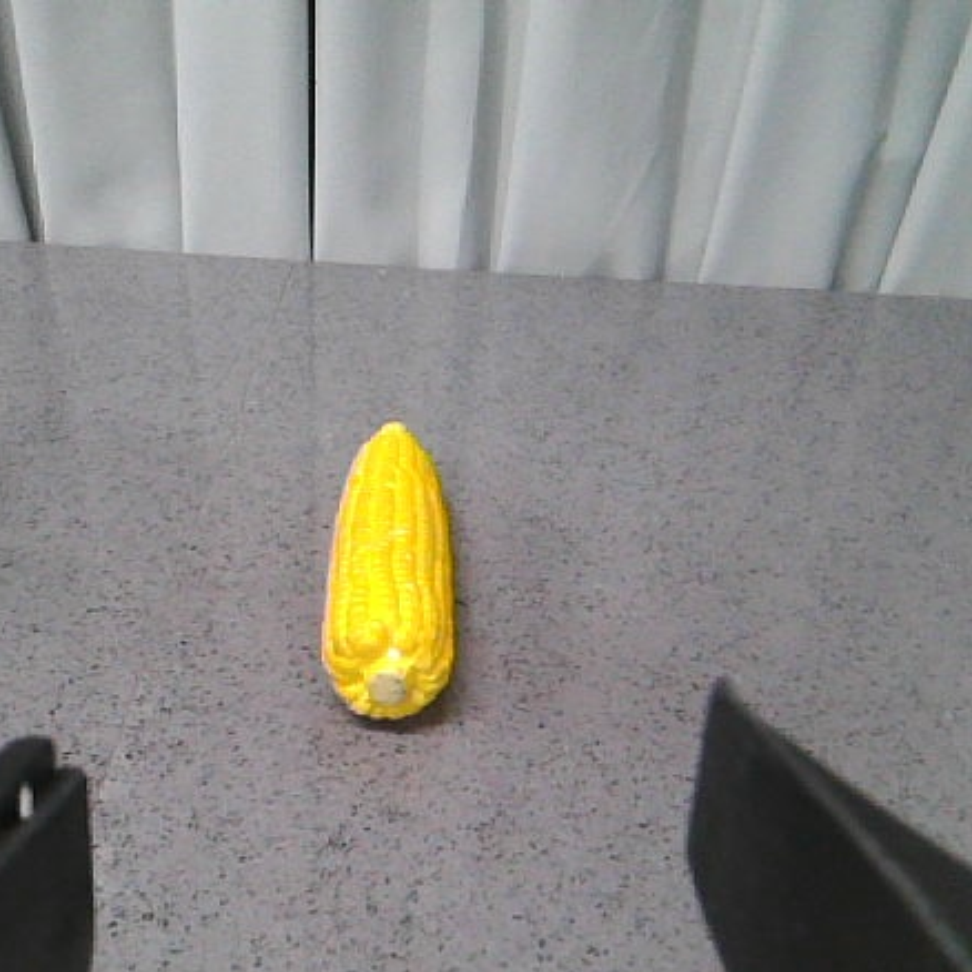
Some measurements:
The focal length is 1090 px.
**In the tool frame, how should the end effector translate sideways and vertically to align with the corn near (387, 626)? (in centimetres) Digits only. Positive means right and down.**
(0.3, 10.4)

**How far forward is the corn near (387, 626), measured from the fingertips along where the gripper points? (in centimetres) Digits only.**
24.7

